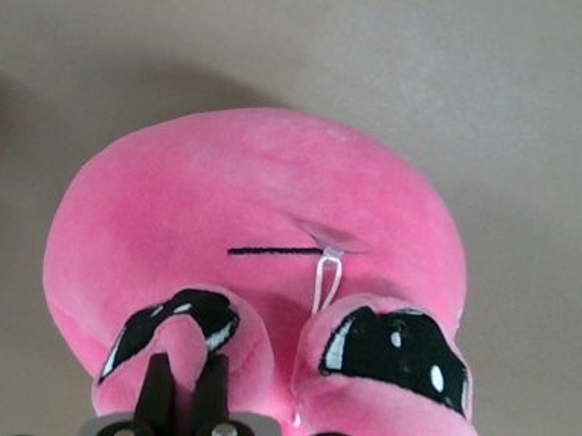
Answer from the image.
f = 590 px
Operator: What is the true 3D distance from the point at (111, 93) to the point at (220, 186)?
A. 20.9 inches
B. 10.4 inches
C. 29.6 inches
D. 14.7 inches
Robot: B
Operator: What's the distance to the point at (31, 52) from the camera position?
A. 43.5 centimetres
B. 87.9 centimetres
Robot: A
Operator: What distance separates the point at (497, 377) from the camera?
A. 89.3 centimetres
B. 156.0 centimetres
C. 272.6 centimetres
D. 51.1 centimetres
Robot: D
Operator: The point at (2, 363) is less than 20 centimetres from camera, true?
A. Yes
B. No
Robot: B
